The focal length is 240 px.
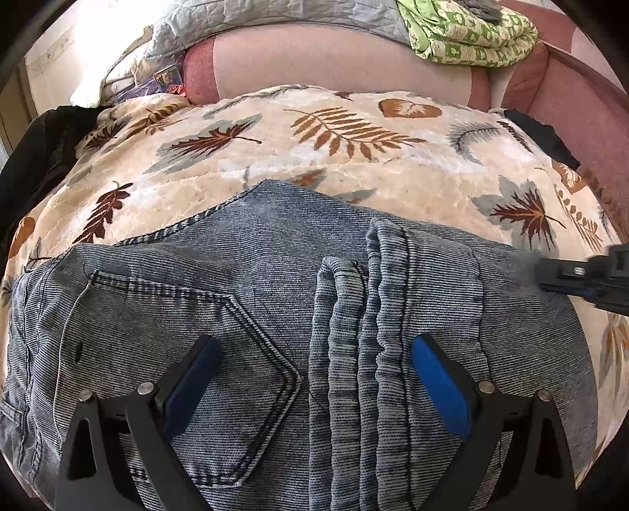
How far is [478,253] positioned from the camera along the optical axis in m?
0.129

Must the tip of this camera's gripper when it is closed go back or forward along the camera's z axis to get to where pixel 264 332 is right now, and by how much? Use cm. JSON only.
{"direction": "back", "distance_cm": 1.9}

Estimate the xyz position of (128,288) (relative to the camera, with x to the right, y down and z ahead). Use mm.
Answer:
(-100, 10, 103)

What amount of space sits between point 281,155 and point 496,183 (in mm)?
240

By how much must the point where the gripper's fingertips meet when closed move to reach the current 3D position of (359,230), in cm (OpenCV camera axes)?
(2.6, -5.7, 0.2)

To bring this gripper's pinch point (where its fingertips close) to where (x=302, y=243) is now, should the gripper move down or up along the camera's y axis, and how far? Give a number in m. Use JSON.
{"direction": "up", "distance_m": 0.049}

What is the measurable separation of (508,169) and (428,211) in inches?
7.90

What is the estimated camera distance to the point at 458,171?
8.19 inches

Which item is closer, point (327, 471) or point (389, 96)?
point (327, 471)

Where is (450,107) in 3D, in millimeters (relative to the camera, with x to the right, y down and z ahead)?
(294, -348, 366)

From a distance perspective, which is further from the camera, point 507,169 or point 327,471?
point 507,169

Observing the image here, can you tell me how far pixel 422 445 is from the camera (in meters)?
0.077

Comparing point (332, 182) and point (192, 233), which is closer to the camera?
point (192, 233)

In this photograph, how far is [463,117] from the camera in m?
0.324

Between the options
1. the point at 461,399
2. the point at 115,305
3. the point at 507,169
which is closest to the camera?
the point at 461,399

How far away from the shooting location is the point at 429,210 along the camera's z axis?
17.2cm

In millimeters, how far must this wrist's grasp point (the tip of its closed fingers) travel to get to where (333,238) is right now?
54

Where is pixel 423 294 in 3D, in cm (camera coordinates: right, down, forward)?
(5.4, 1.2, 11.0)

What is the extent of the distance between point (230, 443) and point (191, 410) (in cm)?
2.3

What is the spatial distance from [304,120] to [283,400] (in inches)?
11.97

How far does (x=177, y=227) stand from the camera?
152 millimetres

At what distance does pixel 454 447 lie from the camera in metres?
0.074

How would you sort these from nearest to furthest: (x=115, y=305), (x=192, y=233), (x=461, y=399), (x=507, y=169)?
(x=461, y=399)
(x=115, y=305)
(x=192, y=233)
(x=507, y=169)

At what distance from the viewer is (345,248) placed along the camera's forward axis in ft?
0.426

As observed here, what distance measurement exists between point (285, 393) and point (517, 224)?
0.244m

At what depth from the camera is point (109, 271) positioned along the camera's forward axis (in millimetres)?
102

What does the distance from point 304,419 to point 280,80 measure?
561 mm
